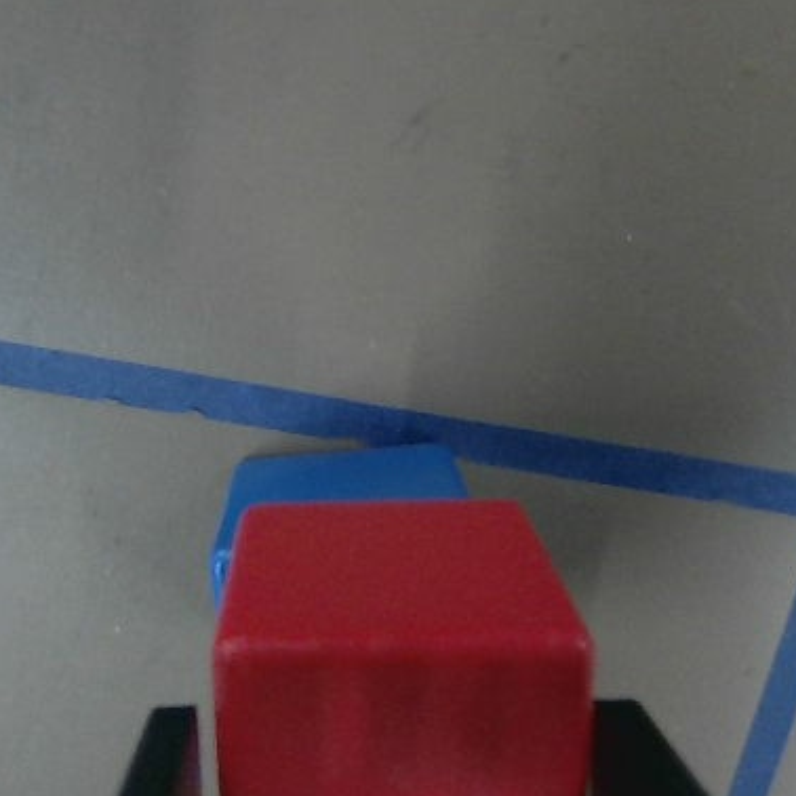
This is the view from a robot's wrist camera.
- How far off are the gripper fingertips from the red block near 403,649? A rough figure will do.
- 0.05 m
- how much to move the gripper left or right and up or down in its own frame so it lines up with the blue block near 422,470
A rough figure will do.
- 0.01 m to the right, then 0.04 m up
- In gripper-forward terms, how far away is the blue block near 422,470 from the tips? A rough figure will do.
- 0.05 m
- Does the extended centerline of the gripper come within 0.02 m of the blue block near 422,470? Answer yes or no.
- no
